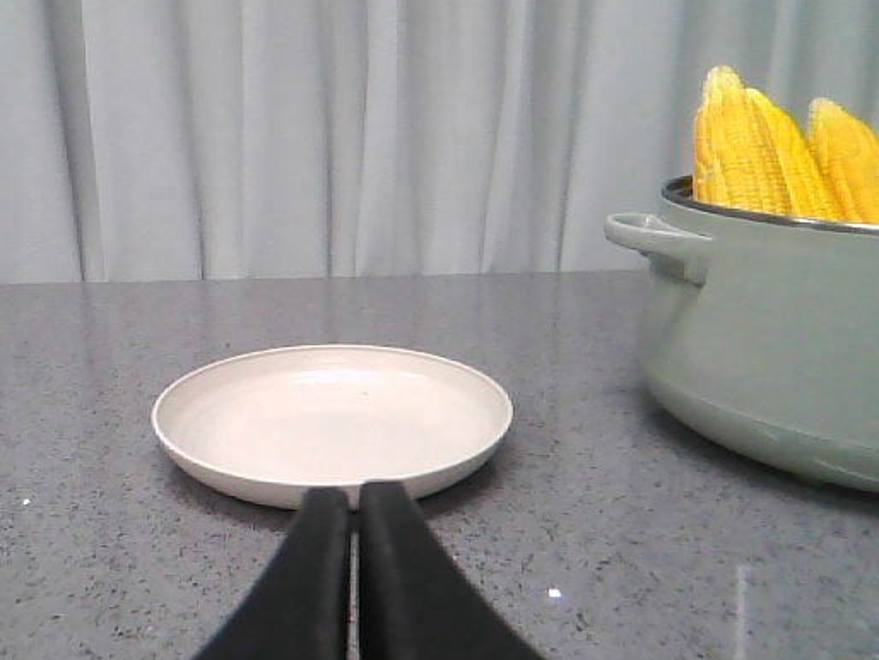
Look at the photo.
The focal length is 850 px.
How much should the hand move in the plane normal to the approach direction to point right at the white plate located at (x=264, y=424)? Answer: left by 0.043 metres and down by 0.156 metres
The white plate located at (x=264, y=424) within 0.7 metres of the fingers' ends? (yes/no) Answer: yes
